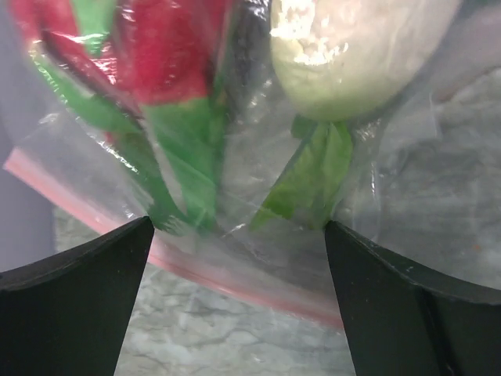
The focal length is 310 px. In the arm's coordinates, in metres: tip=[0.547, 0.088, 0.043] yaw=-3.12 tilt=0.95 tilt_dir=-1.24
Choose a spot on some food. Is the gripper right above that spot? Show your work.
Food: pixel (347, 54)
Where the gripper would land: (252, 222)
Error right in the image ~ 0.053 m
Error up in the image ~ 0.064 m
Image right, in the arm's axes = (cos(yaw), sin(yaw)) = (cos(-3.12), sin(-3.12)) = (-1.000, -0.022)
Image up, in the arm's axes = (-sin(yaw), cos(yaw)) = (0.022, -1.000)
Move = error right * image right + error up * image up = 0.053 * (-1.000, -0.022) + 0.064 * (0.022, -1.000) = (-0.052, -0.065) m
Goal = tip + move = (0.547, 0.088) + (-0.052, -0.065) = (0.495, 0.023) m
Distance to move = sqrt((-0.052)**2 + (-0.065)**2) = 0.083 m
Lined up (within 0.02 m)? 0.083 >= 0.02, so no
